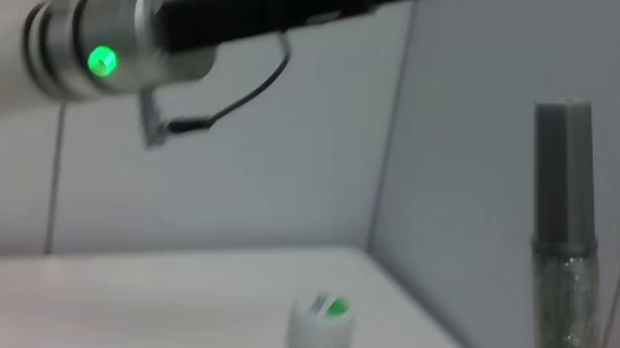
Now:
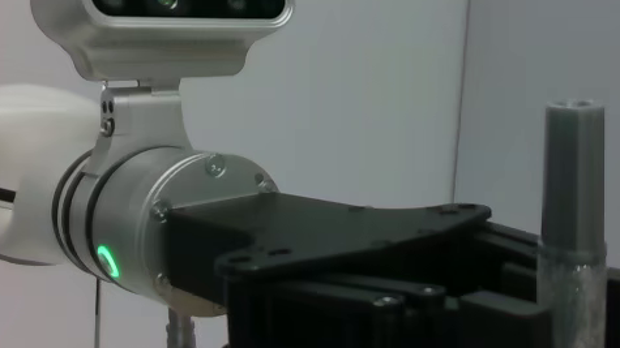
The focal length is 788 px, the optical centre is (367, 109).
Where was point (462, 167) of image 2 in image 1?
[408, 72]
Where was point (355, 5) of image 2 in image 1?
out of view
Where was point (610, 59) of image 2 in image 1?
out of view
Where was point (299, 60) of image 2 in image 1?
out of view
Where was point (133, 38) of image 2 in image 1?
moved
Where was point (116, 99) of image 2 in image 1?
moved
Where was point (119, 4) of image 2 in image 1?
moved
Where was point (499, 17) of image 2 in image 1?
out of view
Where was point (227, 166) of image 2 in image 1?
moved
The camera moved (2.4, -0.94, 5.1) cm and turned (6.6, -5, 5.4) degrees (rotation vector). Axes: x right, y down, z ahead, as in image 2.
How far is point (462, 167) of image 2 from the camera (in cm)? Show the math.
In image 1: (408, 72)
Lens distortion: small
Without the rotation = (408, 72) rotated by (-6.6, 5, -5.4) degrees = (478, 156)
Shift in x = 478 - 462 = 16 px
Pixels from centre = 478 - 367 = 111 px
Depth = (focal length * move right - pixels from centre * move ahead) / shift = (788 * 2.4 - 111 * 5.1) / 16 = (1891.2 - 566.1) / 16 = 1325.1 / 16 = 82.8 cm
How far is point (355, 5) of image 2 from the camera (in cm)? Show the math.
In image 1: out of view, so can't triangulate
Estimated depth ~ 79.0 cm
